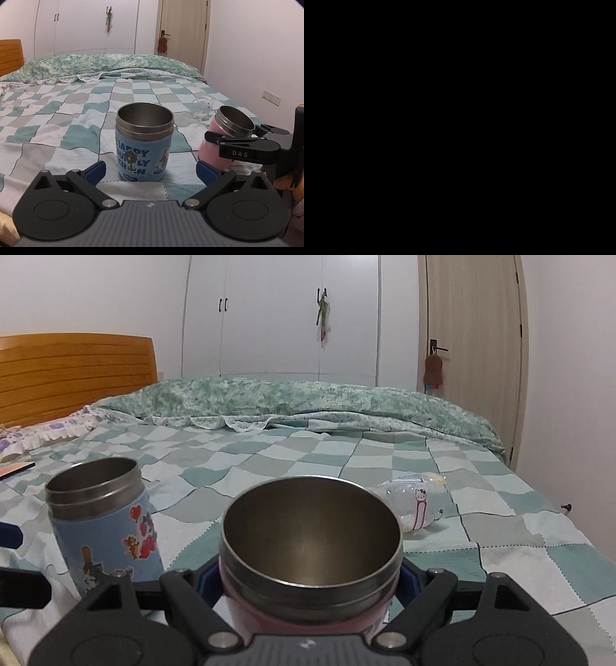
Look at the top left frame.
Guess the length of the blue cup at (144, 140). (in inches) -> 4.6
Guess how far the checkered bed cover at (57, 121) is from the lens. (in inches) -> 13.6
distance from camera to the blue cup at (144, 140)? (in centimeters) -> 16.2
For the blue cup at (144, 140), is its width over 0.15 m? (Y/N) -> N.
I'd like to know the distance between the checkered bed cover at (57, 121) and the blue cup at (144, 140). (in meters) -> 0.326
